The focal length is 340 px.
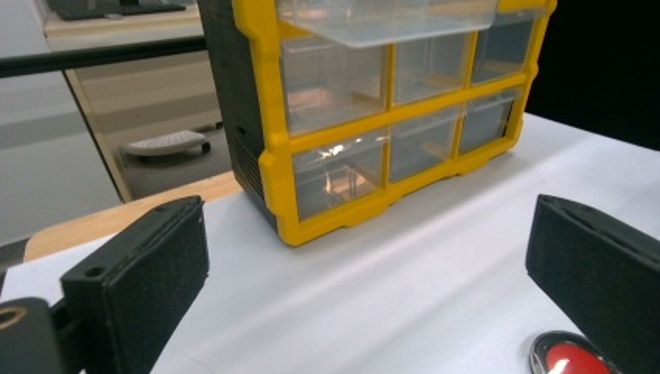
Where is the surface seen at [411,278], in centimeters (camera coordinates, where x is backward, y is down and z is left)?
(-31.6, 8.6, -7.8)

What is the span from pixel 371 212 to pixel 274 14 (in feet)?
0.76

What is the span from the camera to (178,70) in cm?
130.1

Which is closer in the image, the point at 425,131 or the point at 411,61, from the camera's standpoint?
the point at 411,61

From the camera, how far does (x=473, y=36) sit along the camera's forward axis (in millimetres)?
370

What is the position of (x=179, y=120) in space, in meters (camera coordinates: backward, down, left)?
(-1.395, -0.272, 0.620)

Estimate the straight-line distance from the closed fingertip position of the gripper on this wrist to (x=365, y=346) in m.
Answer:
0.19

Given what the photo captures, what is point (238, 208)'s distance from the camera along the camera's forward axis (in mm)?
417

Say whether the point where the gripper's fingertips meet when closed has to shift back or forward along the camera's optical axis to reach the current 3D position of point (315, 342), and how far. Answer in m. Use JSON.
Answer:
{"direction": "forward", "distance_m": 0.152}

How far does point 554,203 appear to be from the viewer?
0.269 ft

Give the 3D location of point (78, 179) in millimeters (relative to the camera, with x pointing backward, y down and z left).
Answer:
(-1257, -23, 943)

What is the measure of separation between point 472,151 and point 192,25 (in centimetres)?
116.3

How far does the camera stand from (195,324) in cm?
27.9

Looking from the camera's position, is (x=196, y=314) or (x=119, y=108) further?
(x=119, y=108)

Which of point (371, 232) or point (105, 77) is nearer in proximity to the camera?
point (371, 232)

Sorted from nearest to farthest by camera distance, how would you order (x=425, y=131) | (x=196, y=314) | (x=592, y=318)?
(x=592, y=318), (x=196, y=314), (x=425, y=131)

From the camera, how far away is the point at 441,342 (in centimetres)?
26.2

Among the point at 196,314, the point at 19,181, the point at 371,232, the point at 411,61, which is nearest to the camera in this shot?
the point at 196,314

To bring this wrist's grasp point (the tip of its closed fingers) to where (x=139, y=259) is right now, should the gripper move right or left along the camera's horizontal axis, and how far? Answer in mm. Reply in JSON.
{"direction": "left", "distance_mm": 47}

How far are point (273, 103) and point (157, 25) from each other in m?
1.17

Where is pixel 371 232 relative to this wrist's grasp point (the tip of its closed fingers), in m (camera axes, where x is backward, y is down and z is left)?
(-0.258, 0.045, -0.036)

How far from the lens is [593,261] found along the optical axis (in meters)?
0.07

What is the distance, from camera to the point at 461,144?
0.46 m

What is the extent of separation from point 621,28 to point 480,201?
807mm

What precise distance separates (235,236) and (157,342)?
314mm

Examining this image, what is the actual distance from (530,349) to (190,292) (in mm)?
268

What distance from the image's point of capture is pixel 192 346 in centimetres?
26.3
